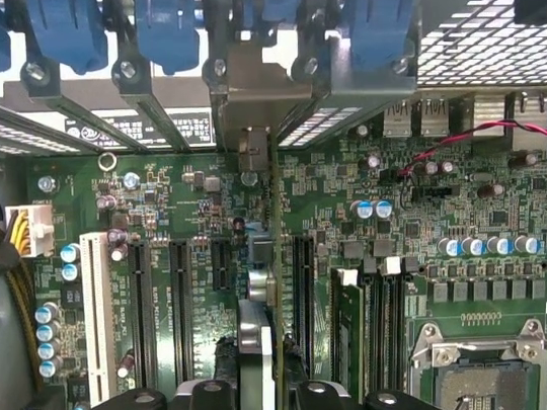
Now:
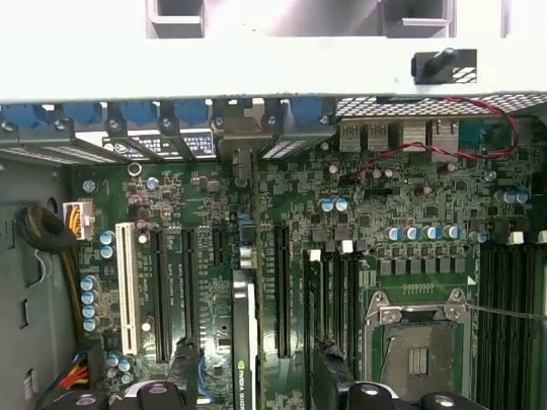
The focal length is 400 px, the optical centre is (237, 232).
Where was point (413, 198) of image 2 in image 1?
[476, 201]
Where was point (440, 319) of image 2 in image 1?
[510, 359]
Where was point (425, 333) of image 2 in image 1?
[491, 377]
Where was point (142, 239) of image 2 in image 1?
[116, 255]
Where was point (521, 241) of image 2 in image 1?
out of view
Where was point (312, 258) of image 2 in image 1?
[346, 281]
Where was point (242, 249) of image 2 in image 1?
[253, 273]
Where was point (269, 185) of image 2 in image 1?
[287, 183]
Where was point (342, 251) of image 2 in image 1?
[386, 272]
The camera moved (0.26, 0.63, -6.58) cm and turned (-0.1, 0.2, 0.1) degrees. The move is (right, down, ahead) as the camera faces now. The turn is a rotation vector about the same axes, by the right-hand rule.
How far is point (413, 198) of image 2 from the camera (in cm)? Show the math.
Match in image 1: (476, 201)
Lens distortion: small
Without the rotation = (476, 201) rotated by (0.1, -0.2, -0.1) degrees = (474, 200)
Shift in x = 474 - 413 = 61 px
Pixels from centre = 474 - 237 = 237 px
Depth = (focal length · move right - pixels from centre · move ahead) / shift = (400 · 0.26 - 237 · (-6.58)) / 61 = (104 - (-1559.46)) / 61 = 1663.46 / 61 = 27.3 cm
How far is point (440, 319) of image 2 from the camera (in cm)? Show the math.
Match in image 1: (510, 359)
Lens distortion: small
Without the rotation = (510, 359) rotated by (0.1, -0.2, -0.1) degrees = (508, 357)
Shift in x = 508 - 440 = 68 px
Pixels from centre = 508 - 237 = 271 px
Depth = (focal length · move right - pixels from centre · move ahead) / shift = (400 · 0.26 - 271 · (-6.58)) / 68 = (104 - (-1783.18)) / 68 = 1887.18 / 68 = 27.8 cm
